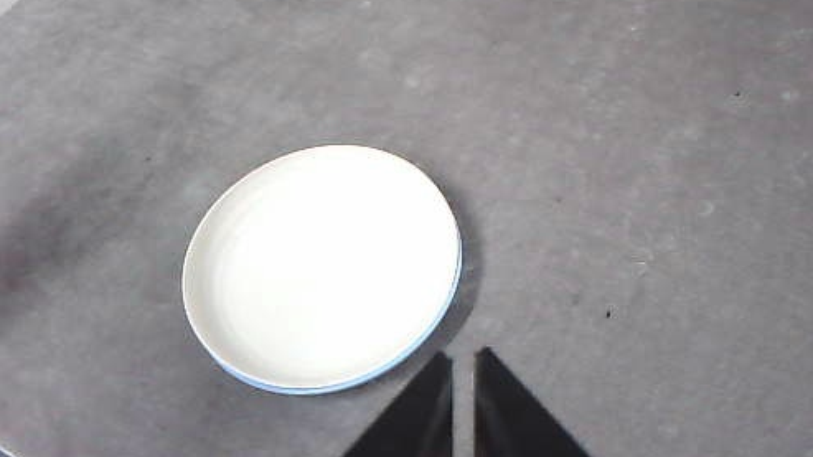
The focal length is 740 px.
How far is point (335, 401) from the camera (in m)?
0.503
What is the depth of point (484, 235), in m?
0.567
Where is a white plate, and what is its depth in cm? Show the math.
Position in the image: (320, 268)
Edges: (199, 340), (444, 200)
Size in the image = √((444 - 199)² + (340 - 200)²) = 282 px
Actual size ≈ 20.0 cm
Depth = focal length · actual size / size in the image = 740 · 20.0 / 282 = 52.5 cm
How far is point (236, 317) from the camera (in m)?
0.540
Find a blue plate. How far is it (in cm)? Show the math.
Position in the image: (451, 286)
Edges: (195, 333), (449, 206)
Size in the image = √((449 - 195)² + (333 - 206)²) = 284 px
Actual size ≈ 20.2 cm
Depth = focal length · actual size / size in the image = 740 · 20.2 / 284 = 52.6 cm
